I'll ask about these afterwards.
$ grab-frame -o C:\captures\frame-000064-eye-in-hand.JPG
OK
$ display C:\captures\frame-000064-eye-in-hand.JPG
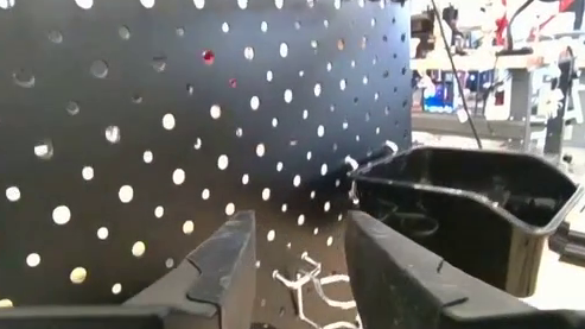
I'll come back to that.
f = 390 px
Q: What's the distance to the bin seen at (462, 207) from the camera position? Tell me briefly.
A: Approximately 20.0 cm.
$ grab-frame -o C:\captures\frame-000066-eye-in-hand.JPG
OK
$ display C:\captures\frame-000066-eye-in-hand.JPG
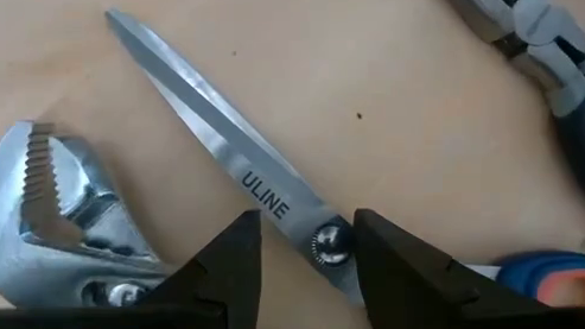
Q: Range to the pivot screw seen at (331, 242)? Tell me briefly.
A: It's about 11.0 cm away.
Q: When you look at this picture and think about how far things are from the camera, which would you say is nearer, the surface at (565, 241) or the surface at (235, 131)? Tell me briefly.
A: The surface at (235, 131) is closer.
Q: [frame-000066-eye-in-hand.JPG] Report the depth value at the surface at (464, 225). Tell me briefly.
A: Somewhere near 12.7 cm.
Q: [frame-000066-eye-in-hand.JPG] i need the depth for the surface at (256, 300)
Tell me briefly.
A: Its depth is about 10.3 cm.
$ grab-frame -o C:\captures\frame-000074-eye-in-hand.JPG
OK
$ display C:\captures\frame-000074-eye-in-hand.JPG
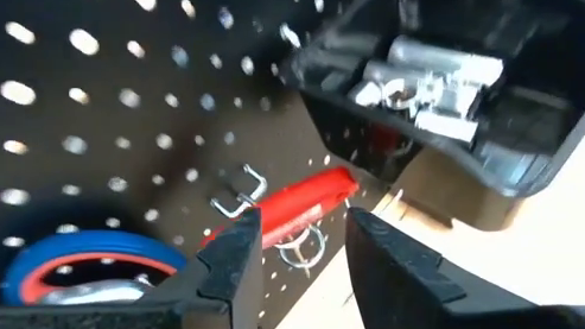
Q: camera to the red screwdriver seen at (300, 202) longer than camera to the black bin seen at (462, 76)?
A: No
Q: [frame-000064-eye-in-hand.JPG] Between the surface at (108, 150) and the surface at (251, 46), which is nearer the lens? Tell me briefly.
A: Going with the surface at (108, 150).
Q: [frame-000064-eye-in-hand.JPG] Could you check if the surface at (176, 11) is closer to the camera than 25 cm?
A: Yes
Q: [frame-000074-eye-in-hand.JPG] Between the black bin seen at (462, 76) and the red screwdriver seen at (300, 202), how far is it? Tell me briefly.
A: Around 10.6 cm, point to point.
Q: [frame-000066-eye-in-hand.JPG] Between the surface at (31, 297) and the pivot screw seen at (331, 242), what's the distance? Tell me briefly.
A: About 8.1 cm apart.
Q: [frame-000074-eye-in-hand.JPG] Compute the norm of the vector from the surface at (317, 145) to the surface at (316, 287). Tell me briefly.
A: I get 16.4 cm.
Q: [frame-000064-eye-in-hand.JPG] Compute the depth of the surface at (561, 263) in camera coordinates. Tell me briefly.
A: I'd say 54.0 cm.
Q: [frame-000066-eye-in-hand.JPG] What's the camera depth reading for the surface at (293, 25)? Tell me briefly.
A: I'd estimate 11.8 cm.
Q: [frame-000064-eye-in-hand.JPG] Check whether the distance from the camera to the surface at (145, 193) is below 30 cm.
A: Yes
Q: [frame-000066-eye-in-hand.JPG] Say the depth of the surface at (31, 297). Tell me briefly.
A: Looks like 9.7 cm.
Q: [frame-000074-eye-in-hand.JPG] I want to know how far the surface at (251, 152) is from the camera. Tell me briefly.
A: Somewhere near 19.4 cm.
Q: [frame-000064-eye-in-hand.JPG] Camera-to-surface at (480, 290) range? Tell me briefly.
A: 6.6 cm from the camera.
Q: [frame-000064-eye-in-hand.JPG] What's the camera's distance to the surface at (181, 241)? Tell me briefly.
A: 17.8 cm or so.
